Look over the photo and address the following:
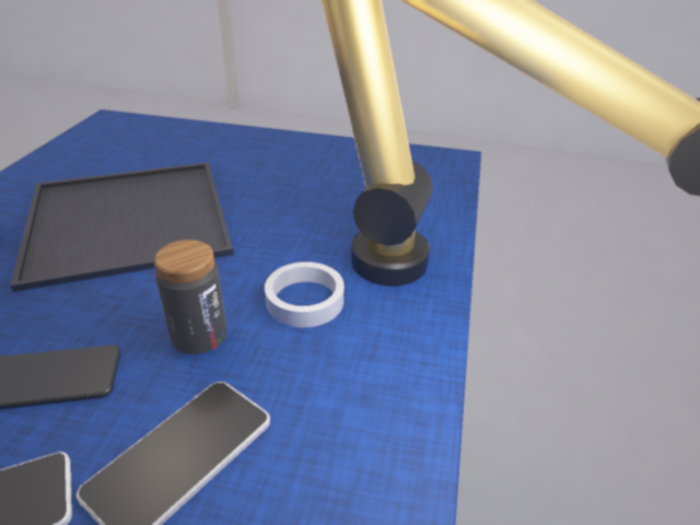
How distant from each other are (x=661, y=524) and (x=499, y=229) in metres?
1.355

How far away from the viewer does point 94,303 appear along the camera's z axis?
656 millimetres

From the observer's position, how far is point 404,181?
63.4cm

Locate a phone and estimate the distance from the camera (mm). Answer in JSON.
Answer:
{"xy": [174, 459], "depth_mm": 480}

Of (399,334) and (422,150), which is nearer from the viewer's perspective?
(399,334)

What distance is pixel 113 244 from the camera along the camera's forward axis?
75.0 centimetres

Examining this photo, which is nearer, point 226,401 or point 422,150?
point 226,401

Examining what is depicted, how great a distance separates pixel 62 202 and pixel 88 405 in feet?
1.380

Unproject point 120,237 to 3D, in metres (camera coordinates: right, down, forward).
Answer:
(-0.319, -0.034, 0.764)

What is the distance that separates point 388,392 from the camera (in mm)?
556

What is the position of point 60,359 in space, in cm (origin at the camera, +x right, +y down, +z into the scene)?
(-30.2, 10.1, 57.2)

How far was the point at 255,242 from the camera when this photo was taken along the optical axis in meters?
0.767

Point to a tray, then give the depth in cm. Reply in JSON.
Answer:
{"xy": [116, 223], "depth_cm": 79.3}

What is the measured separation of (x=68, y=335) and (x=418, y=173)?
0.444 metres

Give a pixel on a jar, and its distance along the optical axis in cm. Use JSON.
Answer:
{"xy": [190, 296], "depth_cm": 53.9}

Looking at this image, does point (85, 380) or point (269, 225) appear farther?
point (269, 225)

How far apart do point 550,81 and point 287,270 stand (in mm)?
362

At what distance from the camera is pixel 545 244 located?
2362mm

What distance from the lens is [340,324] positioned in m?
0.636

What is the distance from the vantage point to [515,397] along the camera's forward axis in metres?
1.683
